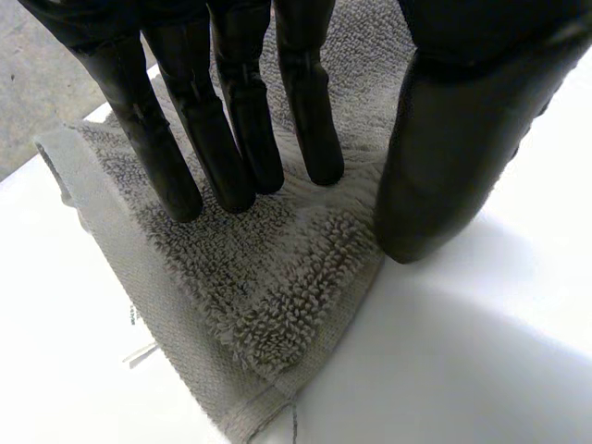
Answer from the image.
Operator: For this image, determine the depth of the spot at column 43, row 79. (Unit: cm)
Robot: 56.8 centimeters
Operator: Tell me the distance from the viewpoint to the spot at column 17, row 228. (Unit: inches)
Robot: 12.1 inches
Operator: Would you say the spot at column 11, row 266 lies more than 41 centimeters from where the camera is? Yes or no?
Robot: no
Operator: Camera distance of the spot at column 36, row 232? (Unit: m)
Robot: 0.278 meters
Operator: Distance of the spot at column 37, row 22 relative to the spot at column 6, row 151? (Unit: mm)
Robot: 202 millimeters
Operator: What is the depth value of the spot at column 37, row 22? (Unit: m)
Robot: 0.545 meters
